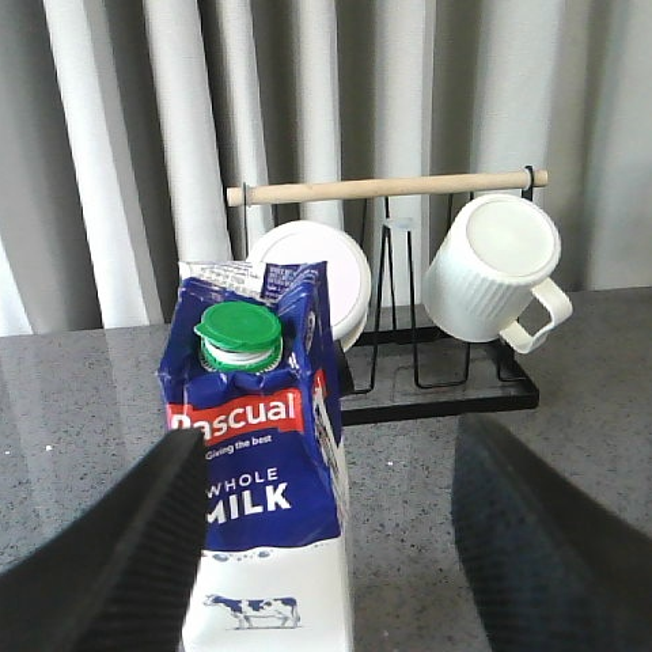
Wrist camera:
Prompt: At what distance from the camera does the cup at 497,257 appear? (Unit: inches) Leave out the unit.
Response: 17.7

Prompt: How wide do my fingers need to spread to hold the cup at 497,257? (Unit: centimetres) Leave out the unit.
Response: 9.9

